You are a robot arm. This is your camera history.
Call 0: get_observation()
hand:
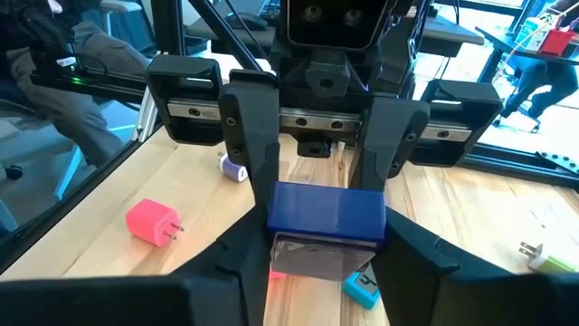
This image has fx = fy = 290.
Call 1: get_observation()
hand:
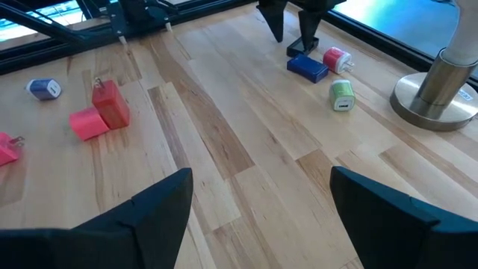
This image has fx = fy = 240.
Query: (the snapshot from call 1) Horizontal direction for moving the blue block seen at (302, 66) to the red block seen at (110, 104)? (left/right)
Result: Left.
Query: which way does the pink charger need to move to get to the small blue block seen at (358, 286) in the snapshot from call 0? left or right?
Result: Right.
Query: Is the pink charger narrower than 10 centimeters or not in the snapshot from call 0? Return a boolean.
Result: True
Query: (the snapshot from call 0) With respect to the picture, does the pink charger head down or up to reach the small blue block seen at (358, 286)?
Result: Down.
